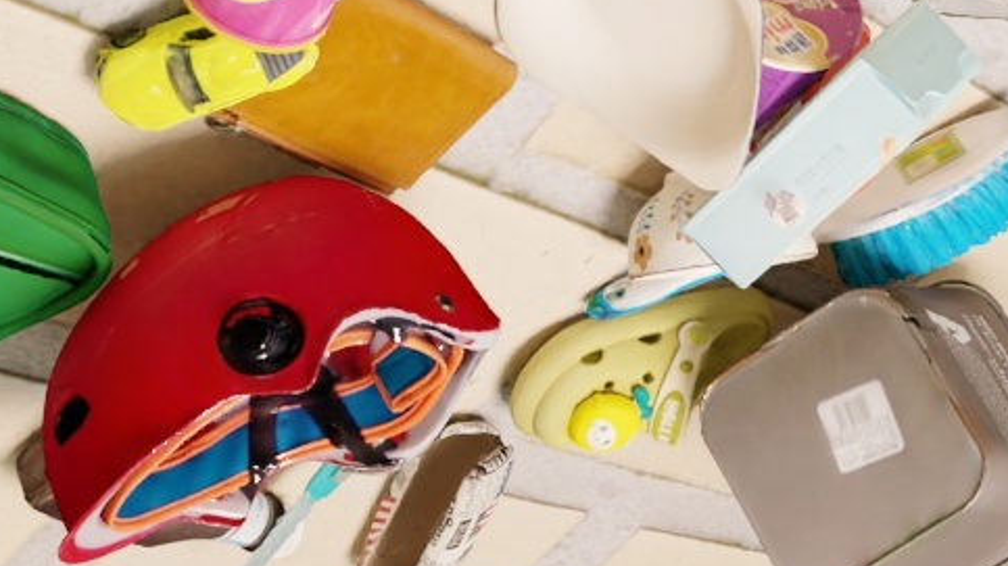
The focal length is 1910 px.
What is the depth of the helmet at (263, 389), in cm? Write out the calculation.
Endpoints: (44, 508), (457, 262)
Actual size ~ 24.4 cm
Size in pixels = sqrt((457 - 44)**2 + (508 - 262)**2) = 481 px
Depth = focal length * actual size / size in pixels = 1910 * 24.4 / 481 = 96.9 cm
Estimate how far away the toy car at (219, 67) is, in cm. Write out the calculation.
Endpoints: (114, 116), (317, 40)
Actual size ~ 10.1 cm
Size in pixels = sqrt((317 - 114)**2 + (116 - 40)**2) = 217 px
Depth = focal length * actual size / size in pixels = 1910 * 10.1 / 217 = 88.9 cm
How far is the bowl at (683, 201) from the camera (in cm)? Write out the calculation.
Endpoints: (628, 261), (818, 245)
Actual size ~ 11.3 cm
Size in pixels = sqrt((818 - 628)**2 + (261 - 245)**2) = 191 px
Depth = focal length * actual size / size in pixels = 1910 * 11.3 / 191 = 113.0 cm
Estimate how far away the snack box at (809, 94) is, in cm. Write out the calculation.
Endpoints: (752, 144), (876, 25)
Actual size ~ 9.9 cm
Size in pixels = sqrt((876 - 752)**2 + (144 - 25)**2) = 172 px
Depth = focal length * actual size / size in pixels = 1910 * 9.9 / 172 = 109.9 cm
